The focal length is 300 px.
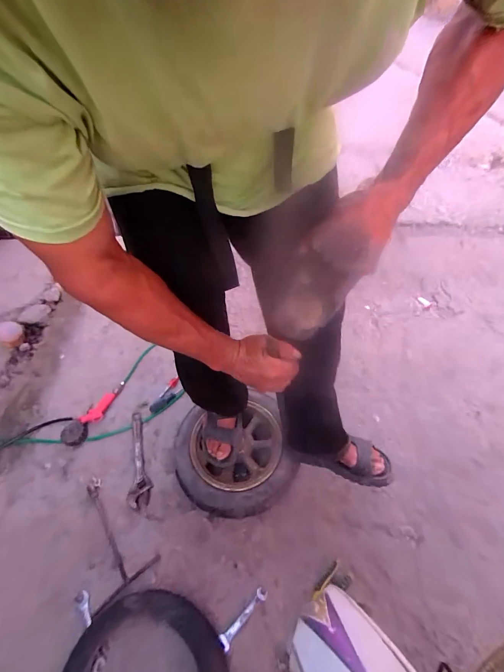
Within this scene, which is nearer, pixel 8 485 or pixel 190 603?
pixel 190 603

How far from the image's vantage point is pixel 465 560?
0.816 m

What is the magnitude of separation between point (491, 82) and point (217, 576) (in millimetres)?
1099

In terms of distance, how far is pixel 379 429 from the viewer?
1027 mm

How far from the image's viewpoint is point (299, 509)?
3.023 ft

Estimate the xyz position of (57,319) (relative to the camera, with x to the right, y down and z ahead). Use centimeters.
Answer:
(-85.2, -7.3, 132.1)

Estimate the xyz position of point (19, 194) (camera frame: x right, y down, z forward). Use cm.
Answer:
(-17.1, -10.4, 22.3)

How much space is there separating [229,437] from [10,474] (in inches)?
27.09

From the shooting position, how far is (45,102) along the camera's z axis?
0.617ft

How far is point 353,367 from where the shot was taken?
1.192 metres

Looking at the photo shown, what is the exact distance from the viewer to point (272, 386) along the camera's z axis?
49.2cm

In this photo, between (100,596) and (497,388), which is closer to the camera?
(100,596)

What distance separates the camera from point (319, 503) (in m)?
0.919

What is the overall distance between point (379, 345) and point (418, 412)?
1.013 ft

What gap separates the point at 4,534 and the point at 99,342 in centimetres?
67.3

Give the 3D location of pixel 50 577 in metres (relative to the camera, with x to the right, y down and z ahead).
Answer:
(-0.532, 0.638, 0.799)

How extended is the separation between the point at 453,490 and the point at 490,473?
15.0 centimetres

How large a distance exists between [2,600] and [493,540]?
4.380 ft

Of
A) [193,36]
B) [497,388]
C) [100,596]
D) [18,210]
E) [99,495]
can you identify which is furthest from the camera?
[497,388]

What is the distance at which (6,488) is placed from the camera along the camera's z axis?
903 mm

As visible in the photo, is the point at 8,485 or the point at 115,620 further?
the point at 8,485

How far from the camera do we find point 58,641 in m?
0.706

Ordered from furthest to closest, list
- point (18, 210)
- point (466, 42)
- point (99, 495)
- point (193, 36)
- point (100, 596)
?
point (99, 495) → point (100, 596) → point (466, 42) → point (18, 210) → point (193, 36)
